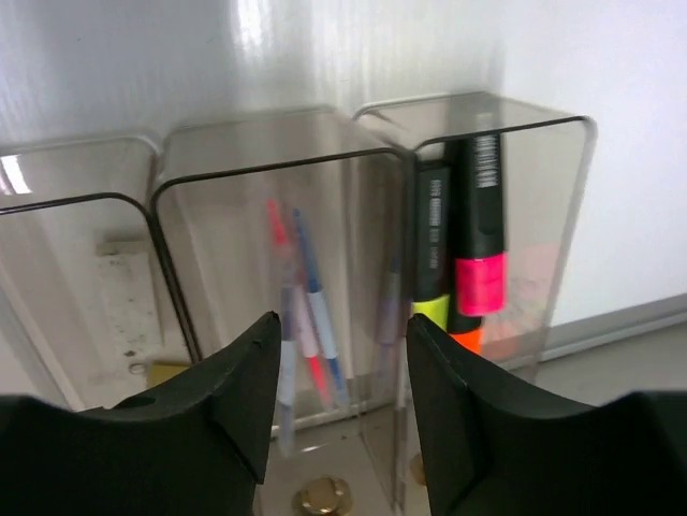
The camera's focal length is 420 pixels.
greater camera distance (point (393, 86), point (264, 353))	Point (393, 86).
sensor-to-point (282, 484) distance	268 millimetres.
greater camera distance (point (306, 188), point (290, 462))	Point (290, 462).
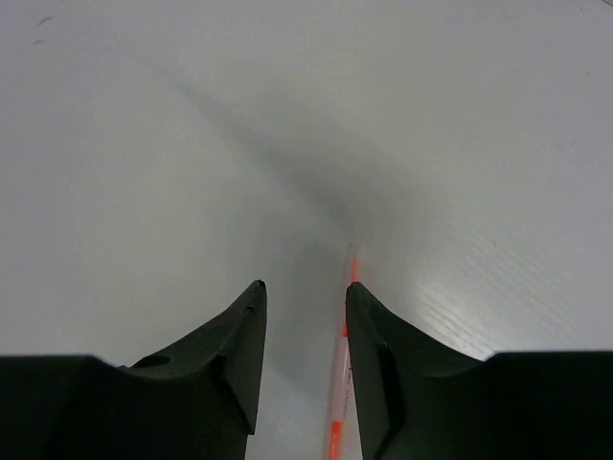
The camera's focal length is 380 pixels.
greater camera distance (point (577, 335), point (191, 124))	Point (191, 124).
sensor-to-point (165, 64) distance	256 millimetres.
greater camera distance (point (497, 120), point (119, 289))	Point (119, 289).
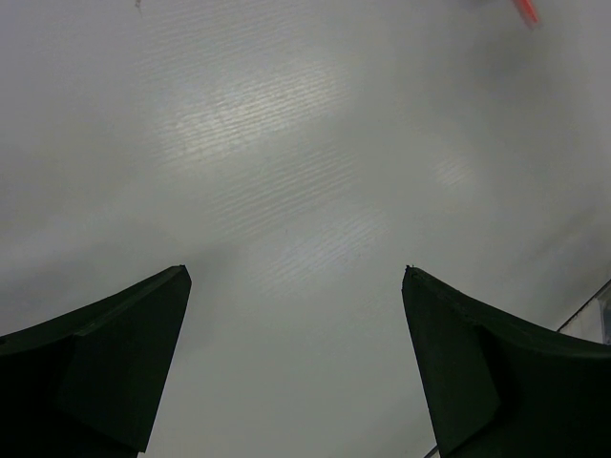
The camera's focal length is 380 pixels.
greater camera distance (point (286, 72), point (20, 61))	Point (286, 72).
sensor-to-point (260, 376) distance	283 millimetres.
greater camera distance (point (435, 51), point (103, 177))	Point (435, 51).
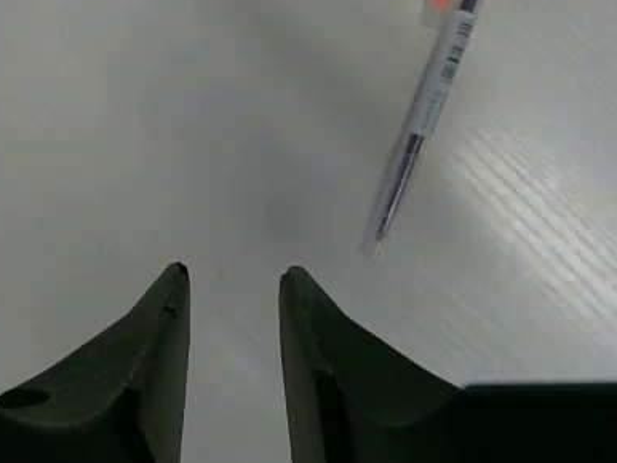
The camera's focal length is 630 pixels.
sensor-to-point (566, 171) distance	244 millimetres.
